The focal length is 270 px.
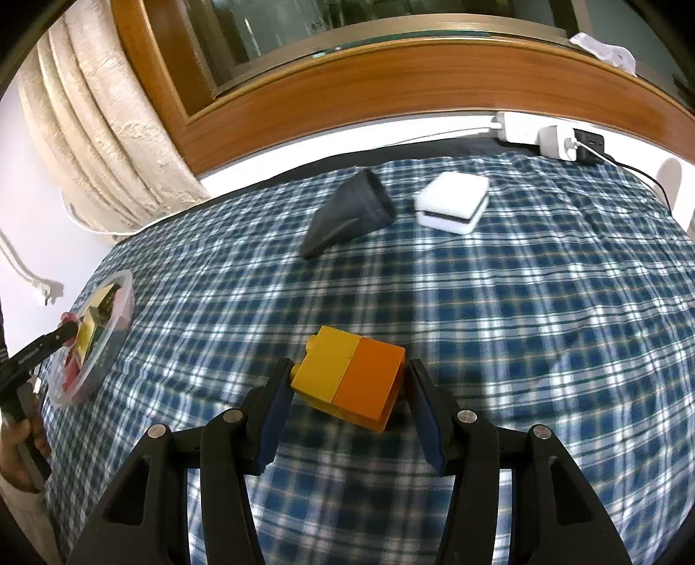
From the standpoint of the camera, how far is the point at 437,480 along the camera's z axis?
90mm

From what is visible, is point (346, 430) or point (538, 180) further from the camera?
point (538, 180)

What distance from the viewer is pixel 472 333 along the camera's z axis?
0.440ft

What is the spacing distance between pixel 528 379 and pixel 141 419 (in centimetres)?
26.3

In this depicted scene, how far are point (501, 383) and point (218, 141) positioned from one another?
1.583ft

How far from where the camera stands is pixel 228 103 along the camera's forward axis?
0.981 feet

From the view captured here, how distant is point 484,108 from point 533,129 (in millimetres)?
72

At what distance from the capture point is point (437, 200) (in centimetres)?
18.5

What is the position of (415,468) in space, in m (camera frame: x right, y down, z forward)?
(0.029, 0.076, 0.097)

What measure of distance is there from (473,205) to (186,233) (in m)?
0.397

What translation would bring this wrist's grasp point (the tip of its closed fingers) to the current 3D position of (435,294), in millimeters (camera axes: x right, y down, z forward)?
(52, -36, 30)

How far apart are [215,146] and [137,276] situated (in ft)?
0.824

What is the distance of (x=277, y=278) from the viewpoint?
0.213 meters

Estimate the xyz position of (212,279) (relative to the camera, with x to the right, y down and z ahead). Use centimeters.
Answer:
(-13.6, -1.5, 24.2)

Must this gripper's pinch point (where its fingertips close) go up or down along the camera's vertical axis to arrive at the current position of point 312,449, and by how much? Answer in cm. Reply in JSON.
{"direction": "down", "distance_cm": 3.9}

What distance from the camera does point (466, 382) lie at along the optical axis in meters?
0.117

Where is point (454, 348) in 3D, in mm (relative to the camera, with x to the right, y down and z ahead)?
(55, 29, 132)

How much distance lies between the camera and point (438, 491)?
0.087m

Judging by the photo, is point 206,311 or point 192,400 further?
point 206,311

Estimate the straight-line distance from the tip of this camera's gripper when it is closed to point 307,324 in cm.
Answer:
5.3

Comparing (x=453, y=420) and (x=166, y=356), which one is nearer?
(x=453, y=420)

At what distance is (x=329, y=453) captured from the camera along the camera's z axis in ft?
0.365

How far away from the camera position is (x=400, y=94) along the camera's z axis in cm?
27.5

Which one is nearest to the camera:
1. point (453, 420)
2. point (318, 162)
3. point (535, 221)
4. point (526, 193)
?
point (453, 420)

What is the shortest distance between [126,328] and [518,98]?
572mm

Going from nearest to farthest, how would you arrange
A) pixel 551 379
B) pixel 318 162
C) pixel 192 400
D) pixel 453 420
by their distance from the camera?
pixel 453 420 → pixel 551 379 → pixel 192 400 → pixel 318 162

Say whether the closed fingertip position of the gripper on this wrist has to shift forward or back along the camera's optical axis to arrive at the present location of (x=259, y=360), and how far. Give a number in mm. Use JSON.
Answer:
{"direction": "forward", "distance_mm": 32}
